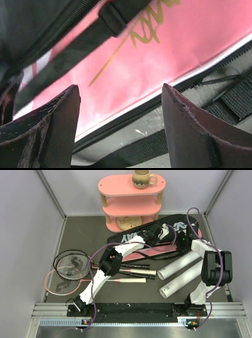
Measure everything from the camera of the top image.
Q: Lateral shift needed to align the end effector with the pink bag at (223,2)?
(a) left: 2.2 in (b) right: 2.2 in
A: b
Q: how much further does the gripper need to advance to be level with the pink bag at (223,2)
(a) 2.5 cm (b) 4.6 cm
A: a
